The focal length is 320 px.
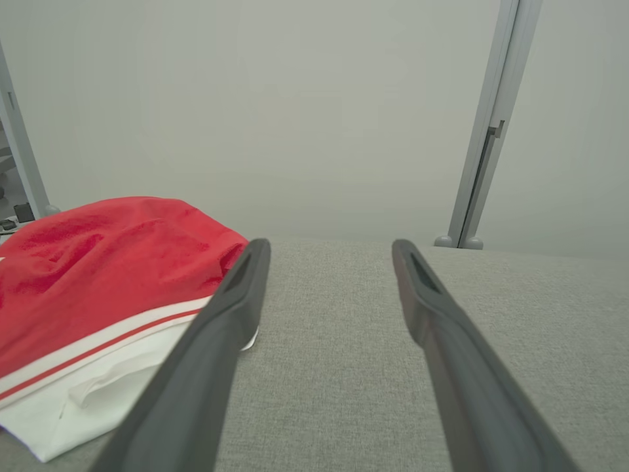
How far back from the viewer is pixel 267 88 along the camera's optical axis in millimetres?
622

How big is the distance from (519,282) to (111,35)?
806 mm

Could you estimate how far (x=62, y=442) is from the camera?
199 mm

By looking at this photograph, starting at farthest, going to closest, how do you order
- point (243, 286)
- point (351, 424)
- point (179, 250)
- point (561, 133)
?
point (561, 133)
point (179, 250)
point (351, 424)
point (243, 286)

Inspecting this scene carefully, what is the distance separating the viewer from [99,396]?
0.211 m

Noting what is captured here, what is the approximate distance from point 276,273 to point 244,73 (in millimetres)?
445

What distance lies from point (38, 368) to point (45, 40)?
72.3 centimetres

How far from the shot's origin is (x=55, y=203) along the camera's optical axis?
2.698 ft

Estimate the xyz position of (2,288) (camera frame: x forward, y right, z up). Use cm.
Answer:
(24.5, -22.9, -3.8)

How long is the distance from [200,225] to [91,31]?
0.564 meters

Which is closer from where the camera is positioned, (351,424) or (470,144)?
(351,424)

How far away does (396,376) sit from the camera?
0.238 metres

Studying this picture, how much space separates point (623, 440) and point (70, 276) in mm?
400

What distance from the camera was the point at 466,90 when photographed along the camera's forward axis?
570 millimetres

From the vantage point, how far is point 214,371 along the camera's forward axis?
0.227 ft

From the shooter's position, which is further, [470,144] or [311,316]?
[470,144]

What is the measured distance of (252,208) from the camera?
0.748 meters

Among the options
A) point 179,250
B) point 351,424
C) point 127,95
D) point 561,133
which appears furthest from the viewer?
point 127,95

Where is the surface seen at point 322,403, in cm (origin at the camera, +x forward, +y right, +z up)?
(22.2, 0.6, -11.5)

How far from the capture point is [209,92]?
2.103 ft

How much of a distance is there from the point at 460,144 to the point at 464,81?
117 mm

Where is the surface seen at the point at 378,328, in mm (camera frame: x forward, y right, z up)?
(283, 57, -82)

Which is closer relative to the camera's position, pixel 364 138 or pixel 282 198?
pixel 364 138
